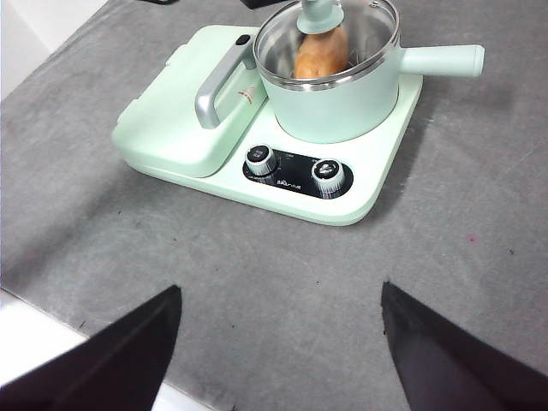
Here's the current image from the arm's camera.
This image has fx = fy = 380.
please estimate depth for the orange-brown potato
No need to be exact. Write numbers in words.
four hundred twelve millimetres
Depth estimate for the point at <187, 299>, please. No need to be exact. Write numbers in words.
four hundred forty-two millimetres
What depth would a depth sensor at the camera report for the dark grey tabletop at pixel <257, 256>? No need to be exact. Write numbers in words.
four hundred fifty-one millimetres
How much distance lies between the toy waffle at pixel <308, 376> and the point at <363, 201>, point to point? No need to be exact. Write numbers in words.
not in the image
